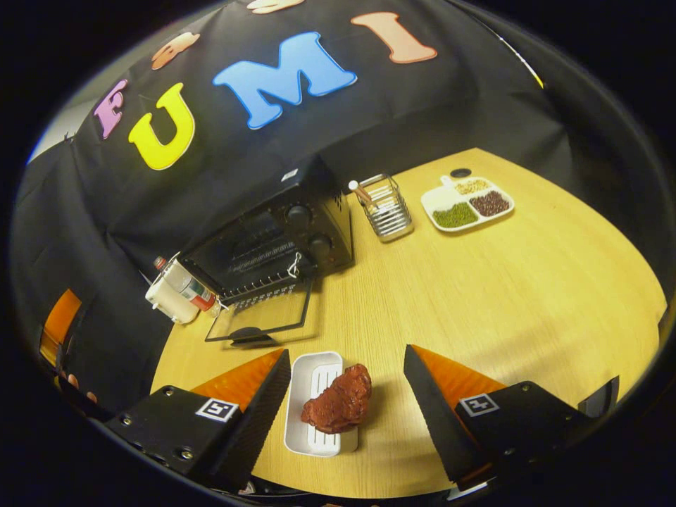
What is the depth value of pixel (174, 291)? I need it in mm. Looks like 516mm.
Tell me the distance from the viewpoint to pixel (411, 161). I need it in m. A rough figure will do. 0.58m or so.
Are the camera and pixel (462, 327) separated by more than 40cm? No
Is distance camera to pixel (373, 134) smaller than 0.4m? No
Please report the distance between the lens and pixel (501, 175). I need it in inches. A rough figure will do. Looks like 15in.
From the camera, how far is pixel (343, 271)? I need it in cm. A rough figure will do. Close to 41cm.
